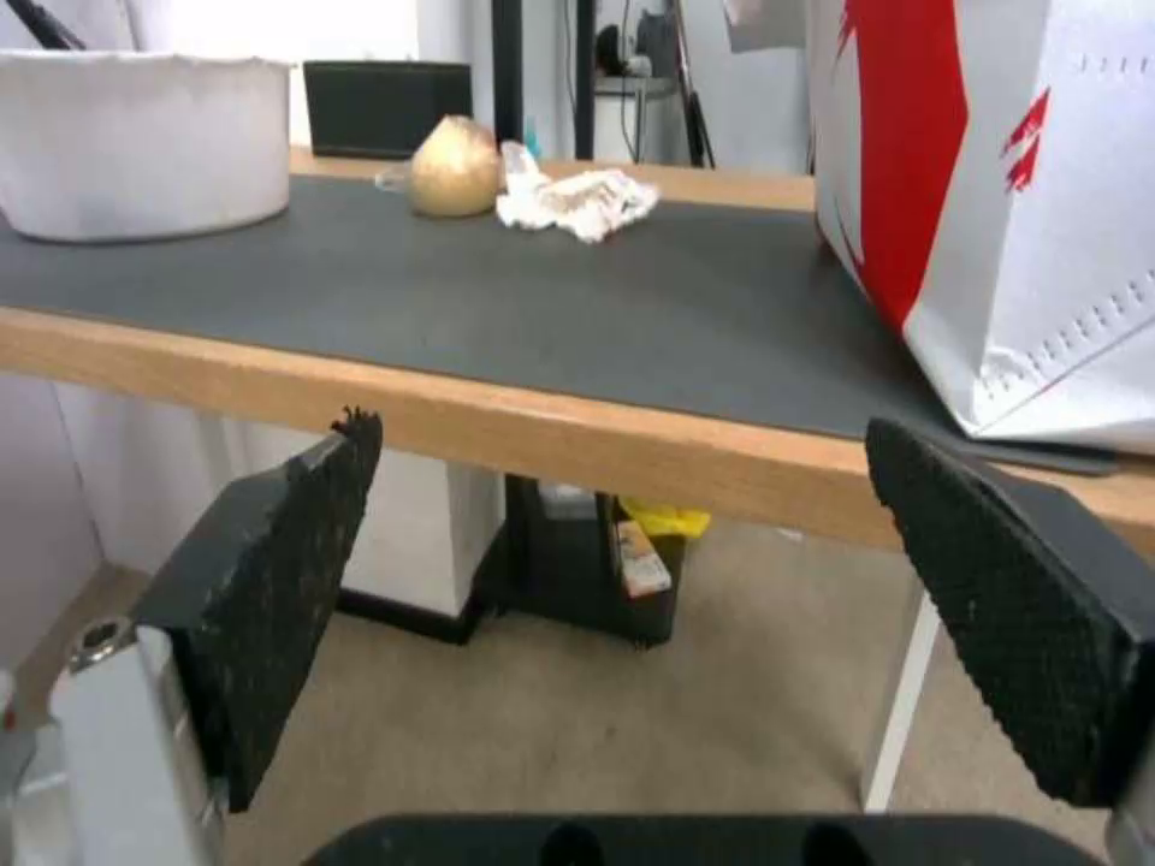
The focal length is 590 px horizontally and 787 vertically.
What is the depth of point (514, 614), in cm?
129.5
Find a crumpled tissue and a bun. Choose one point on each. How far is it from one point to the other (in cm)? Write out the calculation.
Crumpled tissue: at (578, 199), depth ≈ 48.5 cm
Bun: at (454, 166), depth ≈ 49.7 cm
Difference in the image plane ≈ 10.8 cm
Depth difference = 49.7 - 48.5 = 1.2 cm
Total distance = √(difference in the image plane² + depth difference²) = √(10.8² + 1.2²) = 10.9 cm
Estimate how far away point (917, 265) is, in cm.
23.3
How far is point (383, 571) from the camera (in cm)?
128.1
